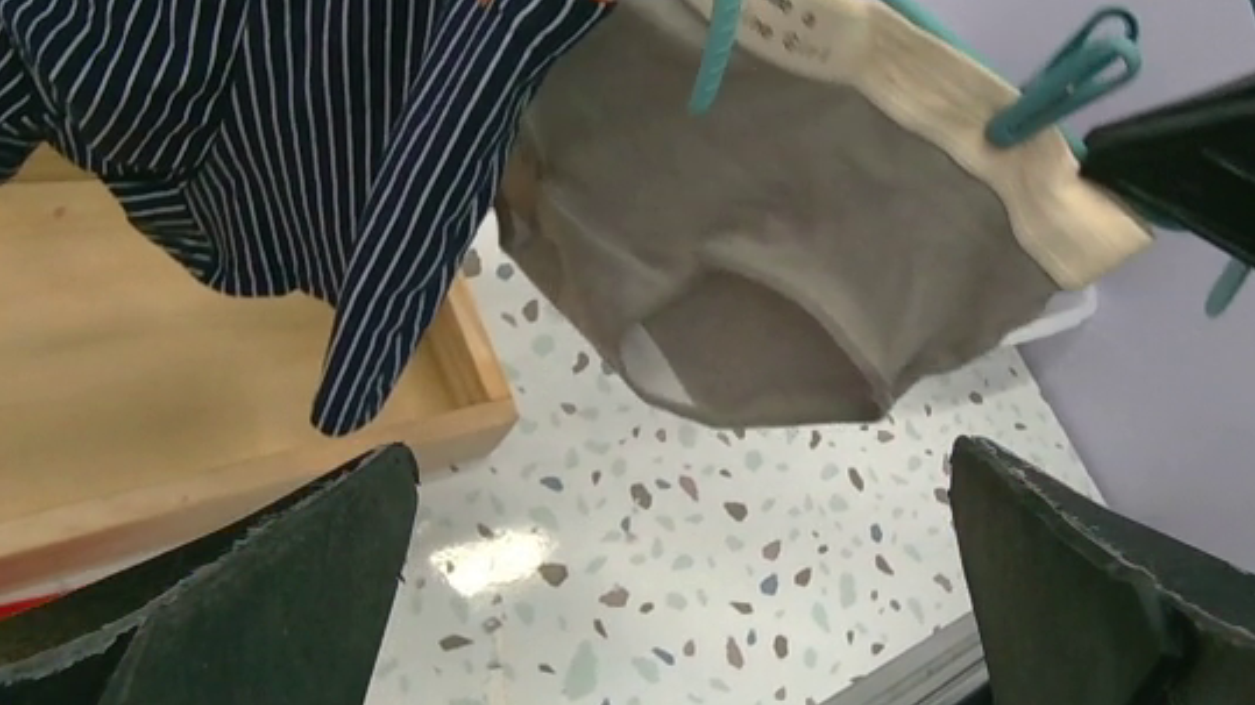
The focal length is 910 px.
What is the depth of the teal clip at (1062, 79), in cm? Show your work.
Actual size: about 1.9 cm
Endpoints: (1045, 62), (1086, 103)
Apparent size = sqrt((1086 - 1045)^2 + (103 - 62)^2) = 58 px
Distance = focal length * actual size / apparent size = 910 * 1.9 / 58 = 29.8 cm
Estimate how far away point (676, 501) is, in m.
0.634
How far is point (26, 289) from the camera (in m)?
0.469
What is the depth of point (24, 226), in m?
0.483
